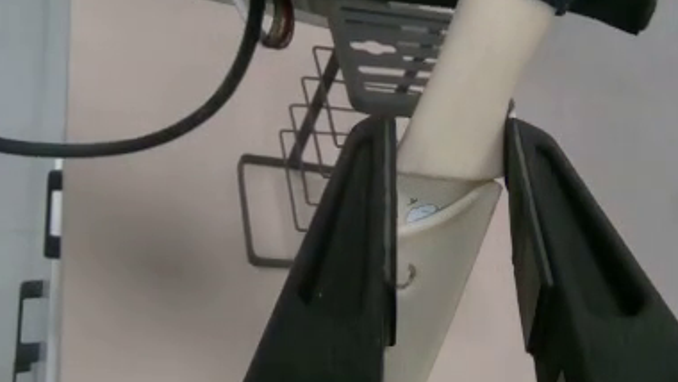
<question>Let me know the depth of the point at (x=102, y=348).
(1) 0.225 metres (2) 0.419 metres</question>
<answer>2</answer>
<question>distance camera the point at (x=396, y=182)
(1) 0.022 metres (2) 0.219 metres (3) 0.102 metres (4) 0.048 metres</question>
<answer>3</answer>
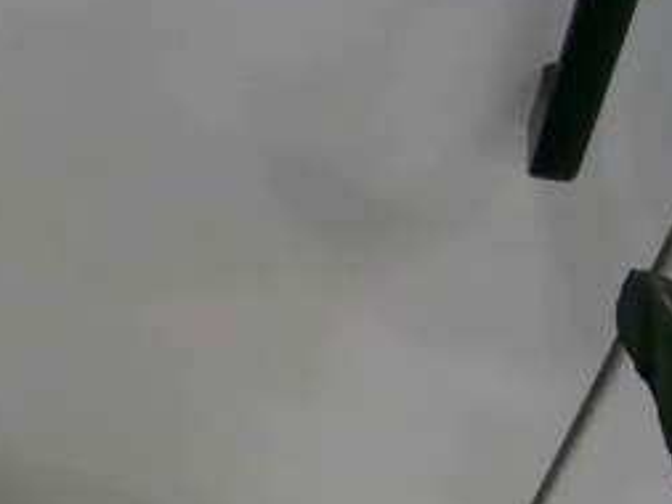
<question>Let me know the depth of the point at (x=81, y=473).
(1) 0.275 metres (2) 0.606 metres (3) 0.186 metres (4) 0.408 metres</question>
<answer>4</answer>
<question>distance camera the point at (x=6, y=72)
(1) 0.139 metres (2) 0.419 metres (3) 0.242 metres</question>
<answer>3</answer>
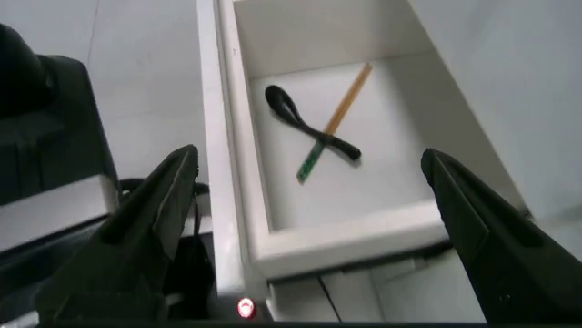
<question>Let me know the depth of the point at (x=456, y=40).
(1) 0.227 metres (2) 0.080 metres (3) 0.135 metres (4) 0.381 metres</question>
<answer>1</answer>
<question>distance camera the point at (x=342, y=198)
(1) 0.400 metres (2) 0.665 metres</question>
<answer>1</answer>
